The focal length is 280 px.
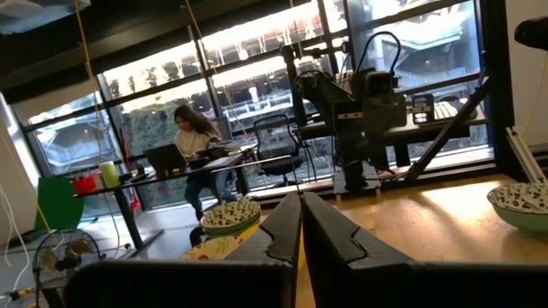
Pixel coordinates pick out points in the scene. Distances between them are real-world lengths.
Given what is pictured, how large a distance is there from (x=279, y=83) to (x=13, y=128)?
139.49 inches

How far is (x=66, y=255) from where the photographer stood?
2177 mm

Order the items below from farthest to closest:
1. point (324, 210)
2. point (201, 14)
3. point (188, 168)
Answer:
point (201, 14) → point (188, 168) → point (324, 210)

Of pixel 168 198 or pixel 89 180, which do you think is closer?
pixel 89 180

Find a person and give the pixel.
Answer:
[195, 150]

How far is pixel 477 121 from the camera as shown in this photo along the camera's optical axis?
926 mm

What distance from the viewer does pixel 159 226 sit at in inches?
126.15

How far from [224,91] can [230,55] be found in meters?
0.422

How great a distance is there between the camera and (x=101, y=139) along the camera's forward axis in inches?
141.87

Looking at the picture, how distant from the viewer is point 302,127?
4.335 ft

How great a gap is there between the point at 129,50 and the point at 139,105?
0.661 m

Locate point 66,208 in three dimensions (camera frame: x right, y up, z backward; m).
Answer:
(-2.289, -0.563, -2.984)

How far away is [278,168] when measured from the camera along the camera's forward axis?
282.5 centimetres

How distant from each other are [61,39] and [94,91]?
635 millimetres

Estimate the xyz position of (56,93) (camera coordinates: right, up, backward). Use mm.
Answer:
(-2779, 797, -3465)

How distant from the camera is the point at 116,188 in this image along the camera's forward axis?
2.187m

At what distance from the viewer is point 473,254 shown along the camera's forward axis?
0.433 meters
